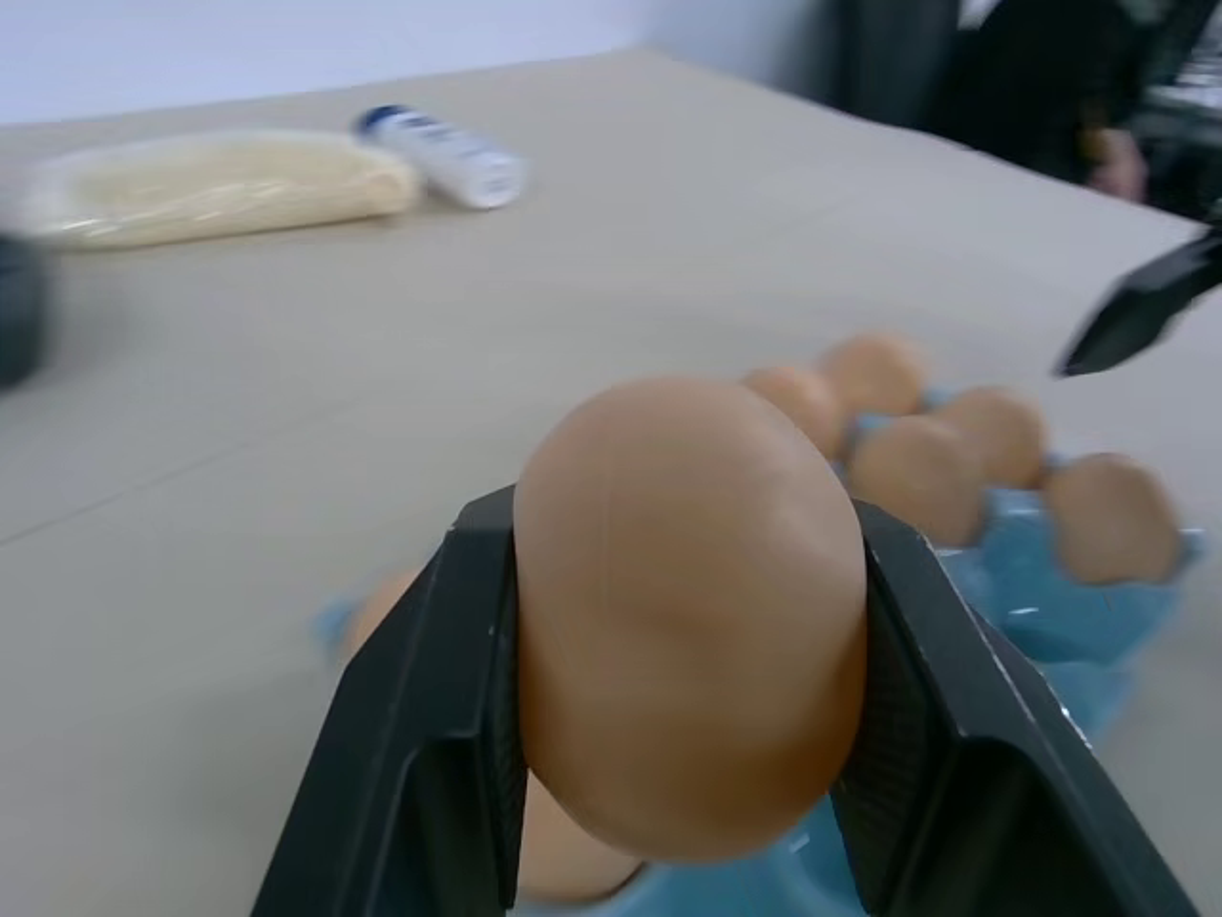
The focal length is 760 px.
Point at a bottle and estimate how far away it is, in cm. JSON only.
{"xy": [443, 159], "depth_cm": 43.4}
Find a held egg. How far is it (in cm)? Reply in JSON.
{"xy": [690, 614], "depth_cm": 6.6}
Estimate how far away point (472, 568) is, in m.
0.071
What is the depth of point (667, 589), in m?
0.066
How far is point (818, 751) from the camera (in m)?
0.068
